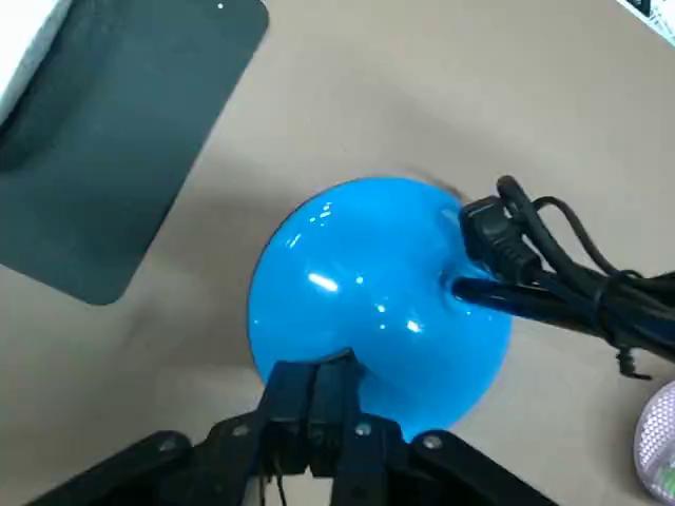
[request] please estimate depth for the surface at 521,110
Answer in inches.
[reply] about 8.8 in
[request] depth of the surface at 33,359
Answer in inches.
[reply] about 7.1 in
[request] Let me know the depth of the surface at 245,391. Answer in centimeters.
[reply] about 20.0 cm
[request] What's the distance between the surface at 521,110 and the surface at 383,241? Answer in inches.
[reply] about 4.3 in
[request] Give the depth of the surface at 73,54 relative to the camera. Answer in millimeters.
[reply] about 177 mm
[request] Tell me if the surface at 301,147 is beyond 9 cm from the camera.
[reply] yes
